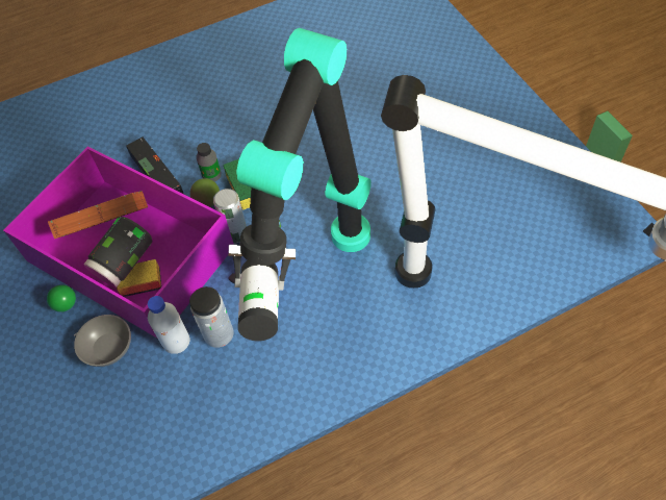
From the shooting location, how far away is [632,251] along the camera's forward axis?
152.7 cm

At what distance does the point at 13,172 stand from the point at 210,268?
593mm

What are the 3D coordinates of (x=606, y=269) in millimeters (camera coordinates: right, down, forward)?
(569, 40, 1507)

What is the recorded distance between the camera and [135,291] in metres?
1.52

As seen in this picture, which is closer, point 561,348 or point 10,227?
point 10,227

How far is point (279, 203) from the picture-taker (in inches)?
40.88

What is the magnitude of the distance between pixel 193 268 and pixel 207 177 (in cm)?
29.2

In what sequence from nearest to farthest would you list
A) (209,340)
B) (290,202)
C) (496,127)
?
1. (496,127)
2. (209,340)
3. (290,202)

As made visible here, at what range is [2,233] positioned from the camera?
1.64 meters

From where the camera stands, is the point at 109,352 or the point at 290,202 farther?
the point at 290,202

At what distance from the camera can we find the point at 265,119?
178.6cm

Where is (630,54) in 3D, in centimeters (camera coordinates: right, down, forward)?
(110.4, -72.5, 268.8)

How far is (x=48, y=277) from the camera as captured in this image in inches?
61.71

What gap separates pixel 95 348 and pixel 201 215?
0.35 m

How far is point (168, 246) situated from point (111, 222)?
6.05 inches

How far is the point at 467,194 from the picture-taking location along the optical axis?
5.348 ft

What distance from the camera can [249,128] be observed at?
177.2 cm

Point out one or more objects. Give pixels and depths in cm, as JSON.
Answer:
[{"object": "bottle", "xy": [258, 301], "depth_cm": 111.2}, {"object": "jar", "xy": [211, 317], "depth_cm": 134.6}, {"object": "box", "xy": [98, 214], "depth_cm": 149.1}, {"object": "bowl", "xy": [102, 341], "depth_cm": 147.3}]
